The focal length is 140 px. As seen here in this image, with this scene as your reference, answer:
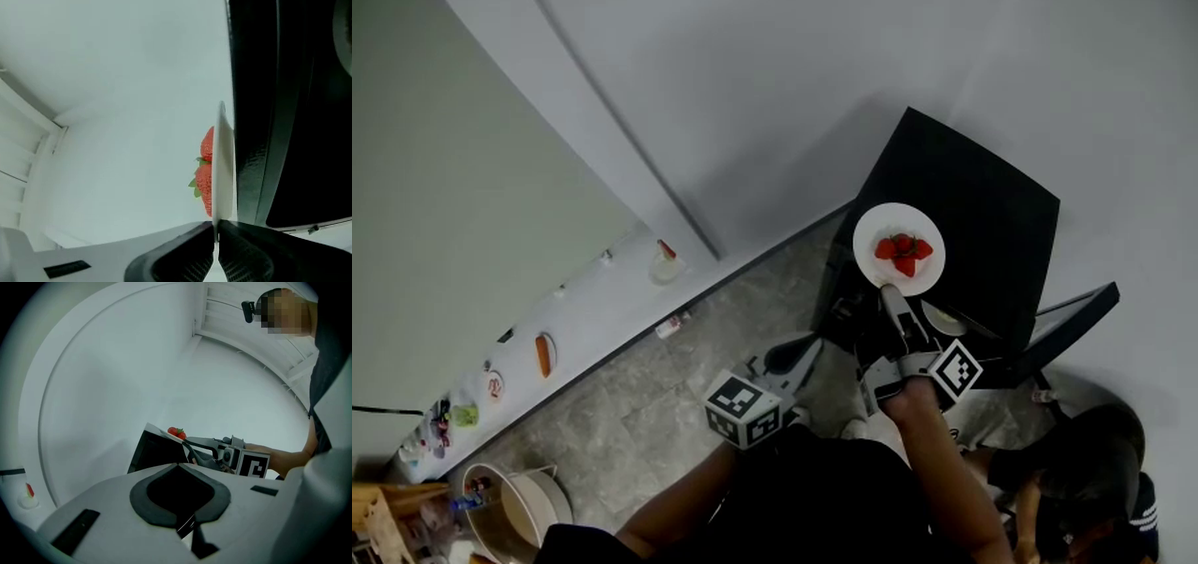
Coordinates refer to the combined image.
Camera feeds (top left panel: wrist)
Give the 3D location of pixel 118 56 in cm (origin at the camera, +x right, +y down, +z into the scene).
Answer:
(-35.0, -47.6, 77.9)

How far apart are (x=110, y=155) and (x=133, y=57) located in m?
0.605

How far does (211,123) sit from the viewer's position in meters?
0.693

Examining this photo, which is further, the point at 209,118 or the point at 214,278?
the point at 209,118

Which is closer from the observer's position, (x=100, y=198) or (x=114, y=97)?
(x=100, y=198)

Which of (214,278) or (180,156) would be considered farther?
(180,156)

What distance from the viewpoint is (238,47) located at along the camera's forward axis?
65 mm

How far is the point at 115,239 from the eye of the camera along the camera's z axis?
680 millimetres

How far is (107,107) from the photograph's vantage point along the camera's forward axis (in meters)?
1.159

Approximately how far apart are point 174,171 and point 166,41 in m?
0.637

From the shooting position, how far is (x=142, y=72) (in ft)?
2.766

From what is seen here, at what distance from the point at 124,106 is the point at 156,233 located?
2.911 feet

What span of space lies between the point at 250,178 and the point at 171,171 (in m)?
0.607

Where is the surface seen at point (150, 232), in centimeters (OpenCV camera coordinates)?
(-14.1, 41.6, 61.1)

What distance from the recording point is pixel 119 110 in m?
1.128

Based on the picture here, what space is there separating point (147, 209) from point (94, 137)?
2.551ft

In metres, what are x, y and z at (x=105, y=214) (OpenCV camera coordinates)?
(-0.433, 0.413, 0.777)

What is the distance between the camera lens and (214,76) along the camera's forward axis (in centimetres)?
74.3

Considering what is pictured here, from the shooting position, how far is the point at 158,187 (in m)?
0.686

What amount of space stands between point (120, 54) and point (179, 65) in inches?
13.49

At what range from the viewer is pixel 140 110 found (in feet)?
3.242

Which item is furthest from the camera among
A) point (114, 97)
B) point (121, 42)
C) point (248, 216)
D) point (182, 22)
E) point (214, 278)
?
point (114, 97)

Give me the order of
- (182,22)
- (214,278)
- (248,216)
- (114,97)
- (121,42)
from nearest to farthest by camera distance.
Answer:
(248,216)
(214,278)
(182,22)
(121,42)
(114,97)
